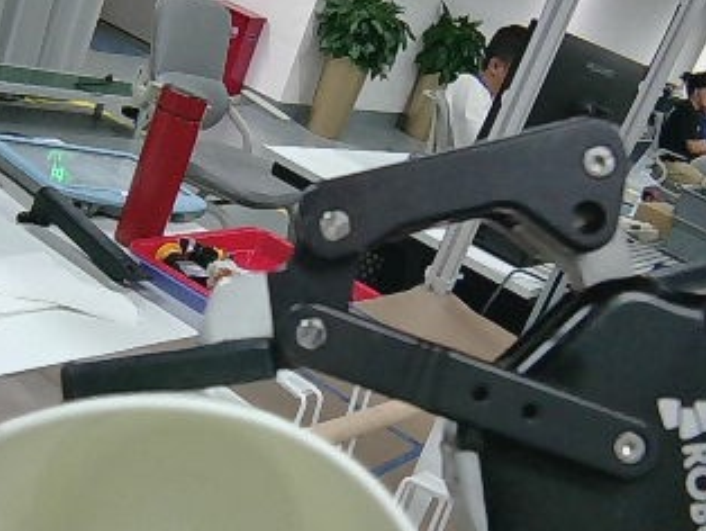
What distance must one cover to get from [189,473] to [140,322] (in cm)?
101.5

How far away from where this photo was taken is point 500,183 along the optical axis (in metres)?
0.185

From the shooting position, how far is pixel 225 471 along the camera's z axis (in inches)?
7.38

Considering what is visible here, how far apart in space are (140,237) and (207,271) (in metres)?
0.114

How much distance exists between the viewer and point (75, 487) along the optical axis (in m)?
0.180

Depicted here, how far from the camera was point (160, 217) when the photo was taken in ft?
4.522

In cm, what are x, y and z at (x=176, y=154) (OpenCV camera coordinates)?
(-23.0, -14.5, 135.1)

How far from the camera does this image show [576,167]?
18.7 centimetres

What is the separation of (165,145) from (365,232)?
1.193 meters

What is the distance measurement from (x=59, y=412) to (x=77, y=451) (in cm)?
1.3

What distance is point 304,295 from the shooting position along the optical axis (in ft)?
0.596

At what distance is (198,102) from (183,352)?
3.913 ft

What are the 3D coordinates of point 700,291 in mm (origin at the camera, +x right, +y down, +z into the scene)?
(63, 5, 190)

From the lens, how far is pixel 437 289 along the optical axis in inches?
57.18

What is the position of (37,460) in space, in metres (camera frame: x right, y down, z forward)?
(-0.051, 0.031, 0.166)

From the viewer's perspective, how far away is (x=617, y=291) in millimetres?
187

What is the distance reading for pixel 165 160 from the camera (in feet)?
4.423

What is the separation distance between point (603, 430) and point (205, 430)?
0.067 metres
